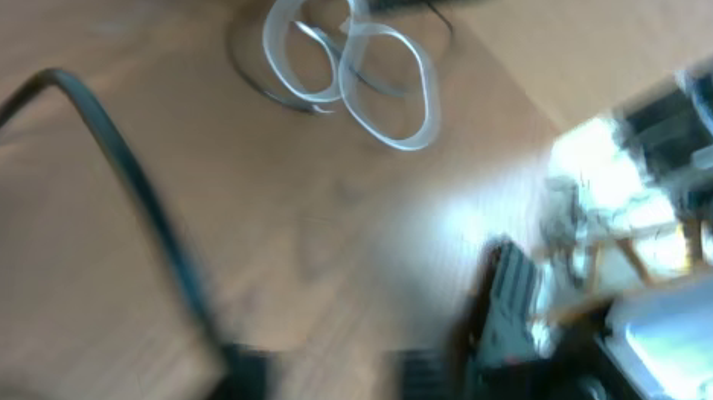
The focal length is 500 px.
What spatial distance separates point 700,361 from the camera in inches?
12.27

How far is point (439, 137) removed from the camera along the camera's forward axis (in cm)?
62.1

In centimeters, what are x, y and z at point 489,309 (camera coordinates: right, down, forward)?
(13.4, 11.1, 50.5)

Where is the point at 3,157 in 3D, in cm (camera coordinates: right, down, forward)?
(-22.2, -2.7, 29.9)

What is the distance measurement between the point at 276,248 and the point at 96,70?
0.636 ft

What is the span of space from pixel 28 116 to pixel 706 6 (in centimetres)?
78.2

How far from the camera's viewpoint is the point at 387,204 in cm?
50.8

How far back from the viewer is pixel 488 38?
804 millimetres

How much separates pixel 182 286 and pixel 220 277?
3.0 centimetres

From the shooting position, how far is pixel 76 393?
275mm

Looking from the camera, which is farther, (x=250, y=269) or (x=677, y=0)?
(x=677, y=0)

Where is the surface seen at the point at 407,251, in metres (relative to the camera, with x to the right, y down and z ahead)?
(0.050, 0.052, 0.499)

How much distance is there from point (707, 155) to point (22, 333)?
2.812 metres

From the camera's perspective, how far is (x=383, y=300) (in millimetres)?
453

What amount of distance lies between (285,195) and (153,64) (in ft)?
0.505

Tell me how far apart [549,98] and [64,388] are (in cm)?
77.8

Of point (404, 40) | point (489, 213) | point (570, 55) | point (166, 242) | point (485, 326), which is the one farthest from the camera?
point (570, 55)

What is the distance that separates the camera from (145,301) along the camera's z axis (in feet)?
1.049

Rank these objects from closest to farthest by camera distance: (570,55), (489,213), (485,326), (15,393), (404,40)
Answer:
(15,393)
(485,326)
(489,213)
(404,40)
(570,55)

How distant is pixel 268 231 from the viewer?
0.404 meters

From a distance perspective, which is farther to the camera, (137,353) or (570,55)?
(570,55)

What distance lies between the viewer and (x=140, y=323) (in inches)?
12.29

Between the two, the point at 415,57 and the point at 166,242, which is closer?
the point at 166,242
